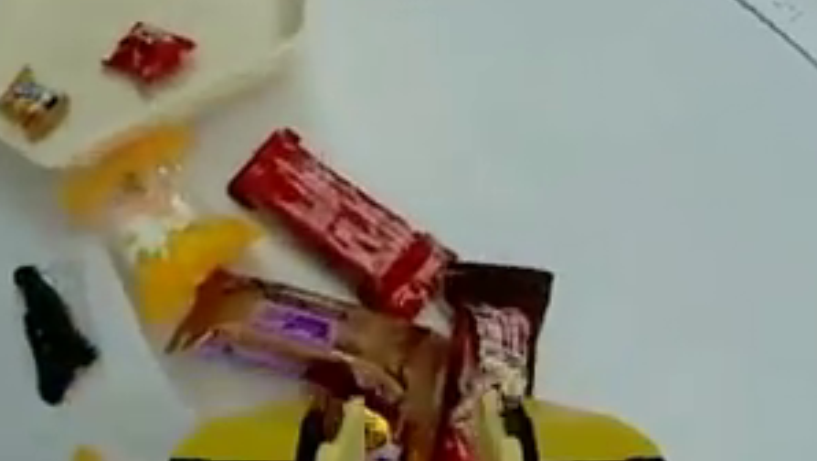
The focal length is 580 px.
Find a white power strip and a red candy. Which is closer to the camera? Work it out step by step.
White power strip: pixel (793, 23), depth ~ 31.7 cm
Red candy: pixel (390, 262), depth ~ 19.2 cm
Depths: 19.2 < 31.7
Closer to the camera: red candy
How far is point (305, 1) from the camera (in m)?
0.241
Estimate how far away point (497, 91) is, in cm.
26.0
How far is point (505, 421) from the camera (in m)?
0.096
